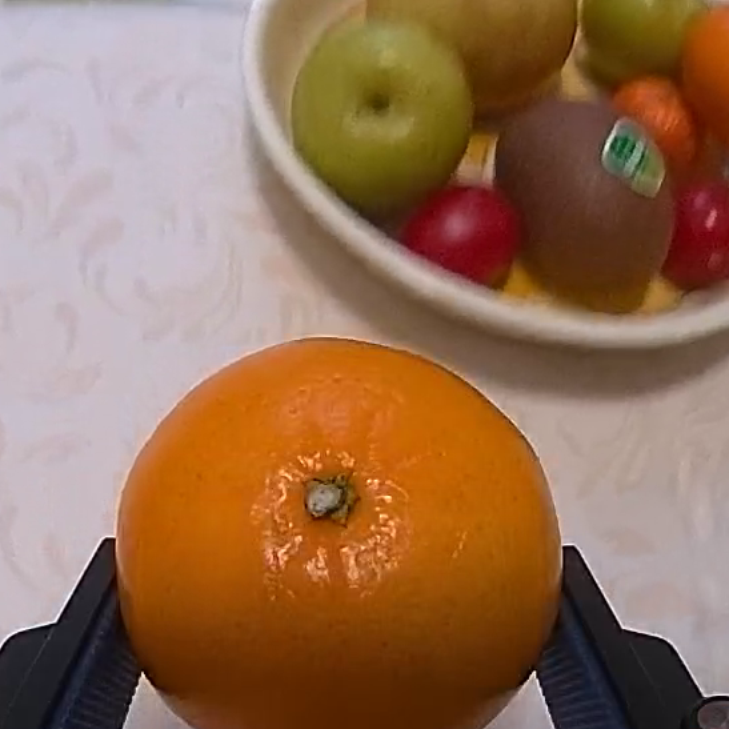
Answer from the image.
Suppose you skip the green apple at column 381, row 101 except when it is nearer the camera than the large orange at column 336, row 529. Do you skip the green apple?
Yes.

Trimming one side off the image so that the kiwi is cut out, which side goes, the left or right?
Right.

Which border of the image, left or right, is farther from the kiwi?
Left.

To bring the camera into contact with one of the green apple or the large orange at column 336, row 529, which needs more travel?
The green apple.

